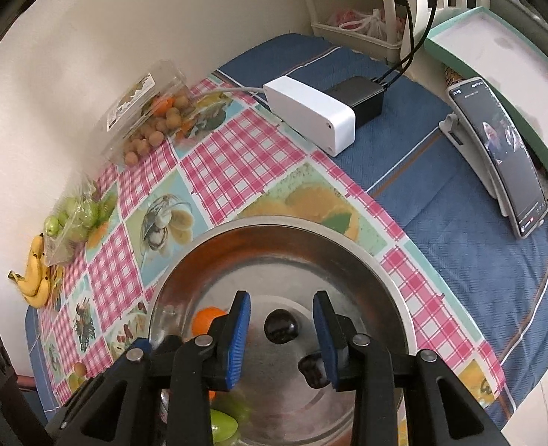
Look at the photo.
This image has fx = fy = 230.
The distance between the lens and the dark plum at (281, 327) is 15.8 cm.
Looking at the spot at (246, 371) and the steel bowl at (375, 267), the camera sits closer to the steel bowl at (375, 267).
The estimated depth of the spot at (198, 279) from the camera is 20.8 cm.
